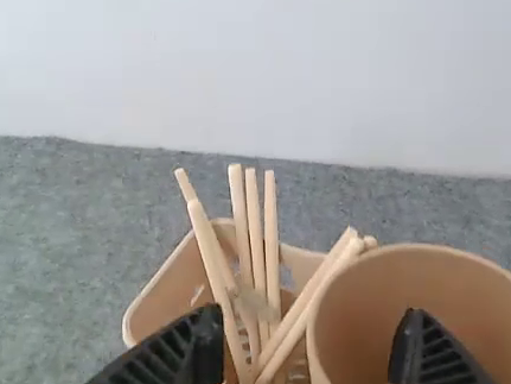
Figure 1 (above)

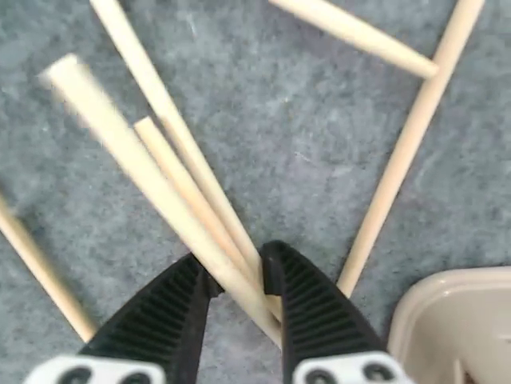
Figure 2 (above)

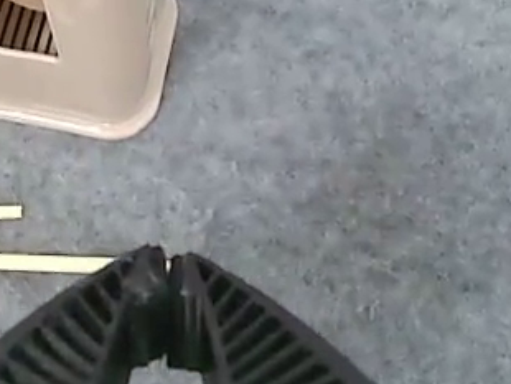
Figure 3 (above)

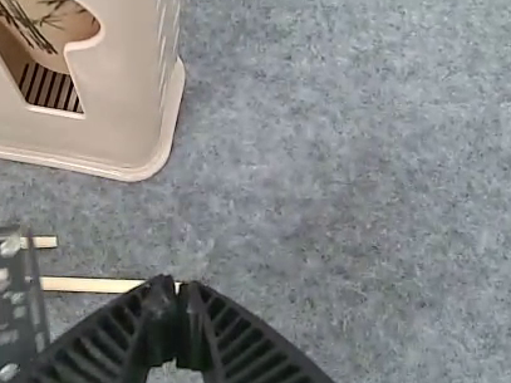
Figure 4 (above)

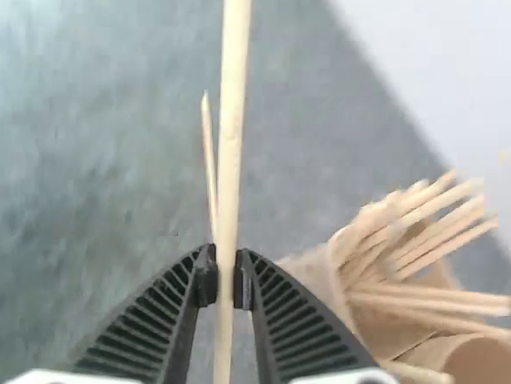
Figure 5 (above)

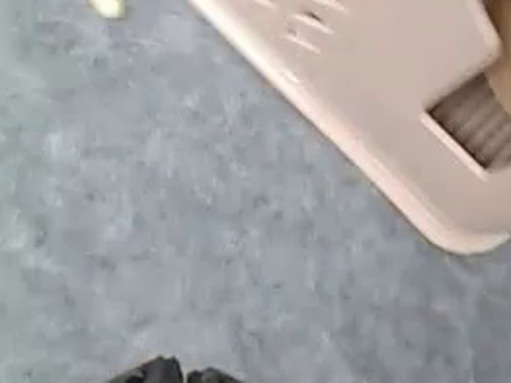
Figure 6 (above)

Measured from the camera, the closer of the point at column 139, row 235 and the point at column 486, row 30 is the point at column 486, row 30.
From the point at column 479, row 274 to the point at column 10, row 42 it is 6.0 inches.
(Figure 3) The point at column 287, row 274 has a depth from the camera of 10.7 inches.
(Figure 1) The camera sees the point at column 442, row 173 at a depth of 18.3 inches.
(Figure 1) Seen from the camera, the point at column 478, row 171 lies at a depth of 18.0 inches.
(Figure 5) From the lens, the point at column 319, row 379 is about 3.0 inches away.
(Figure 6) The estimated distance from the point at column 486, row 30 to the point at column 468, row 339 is 4.9 inches.
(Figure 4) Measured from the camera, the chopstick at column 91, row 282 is 9.4 inches away.
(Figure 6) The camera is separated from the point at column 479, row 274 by 10.3 inches.
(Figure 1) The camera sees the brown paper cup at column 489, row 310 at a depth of 7.3 inches.
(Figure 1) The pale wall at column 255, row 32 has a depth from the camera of 16.1 inches.
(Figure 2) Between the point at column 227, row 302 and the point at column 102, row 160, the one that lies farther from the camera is the point at column 227, row 302.
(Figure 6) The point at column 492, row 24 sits 6.4 inches from the camera.
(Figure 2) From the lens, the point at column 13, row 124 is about 3.9 inches away.
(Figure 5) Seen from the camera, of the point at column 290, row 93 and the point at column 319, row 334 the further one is the point at column 290, row 93.
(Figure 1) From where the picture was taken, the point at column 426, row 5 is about 14.3 inches away.
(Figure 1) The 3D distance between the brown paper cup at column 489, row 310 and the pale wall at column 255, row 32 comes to 11.3 inches.
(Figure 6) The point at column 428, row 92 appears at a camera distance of 7.8 inches.
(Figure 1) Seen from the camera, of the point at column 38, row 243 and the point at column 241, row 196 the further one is the point at column 38, row 243.
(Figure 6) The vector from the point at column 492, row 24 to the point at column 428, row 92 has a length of 1.5 inches.
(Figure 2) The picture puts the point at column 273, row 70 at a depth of 3.7 inches.
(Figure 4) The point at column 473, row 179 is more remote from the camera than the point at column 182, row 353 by 6.2 inches.
